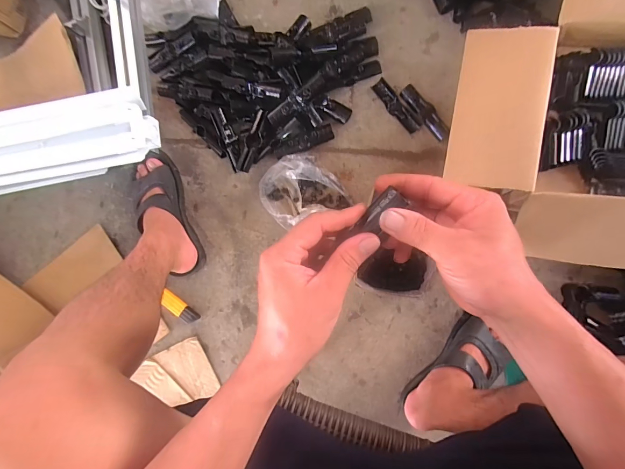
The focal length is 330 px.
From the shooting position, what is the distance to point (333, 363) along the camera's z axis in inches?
26.79

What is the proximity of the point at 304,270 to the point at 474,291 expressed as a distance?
0.434 feet

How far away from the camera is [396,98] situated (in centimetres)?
68.7

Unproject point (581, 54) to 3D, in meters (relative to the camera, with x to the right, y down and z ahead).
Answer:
(0.462, -0.309, 0.562)

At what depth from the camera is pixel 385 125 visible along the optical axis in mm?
690

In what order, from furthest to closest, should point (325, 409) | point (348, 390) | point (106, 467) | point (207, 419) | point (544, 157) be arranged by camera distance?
point (348, 390) → point (544, 157) → point (325, 409) → point (106, 467) → point (207, 419)

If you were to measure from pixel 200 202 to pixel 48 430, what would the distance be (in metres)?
0.522

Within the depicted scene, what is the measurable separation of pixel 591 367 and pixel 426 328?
1.437ft

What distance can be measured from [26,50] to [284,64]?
62.0 cm

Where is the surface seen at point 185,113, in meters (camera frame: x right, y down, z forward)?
(-0.279, -0.266, 0.721)

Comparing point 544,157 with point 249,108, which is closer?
point 544,157

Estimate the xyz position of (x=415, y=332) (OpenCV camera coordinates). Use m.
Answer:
(0.210, 0.199, 0.666)

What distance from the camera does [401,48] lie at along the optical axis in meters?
0.696

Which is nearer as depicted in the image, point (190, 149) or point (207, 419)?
point (207, 419)

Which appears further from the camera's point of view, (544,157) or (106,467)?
(544,157)

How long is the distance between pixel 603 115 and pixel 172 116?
0.844 metres

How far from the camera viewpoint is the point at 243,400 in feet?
0.830

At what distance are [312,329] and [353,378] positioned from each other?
486mm

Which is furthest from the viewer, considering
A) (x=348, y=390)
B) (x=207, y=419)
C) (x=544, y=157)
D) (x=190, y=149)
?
(x=190, y=149)

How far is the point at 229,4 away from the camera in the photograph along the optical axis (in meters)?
0.748

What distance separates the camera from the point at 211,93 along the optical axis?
0.685 m

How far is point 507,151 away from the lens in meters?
0.520

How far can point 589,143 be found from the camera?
550mm
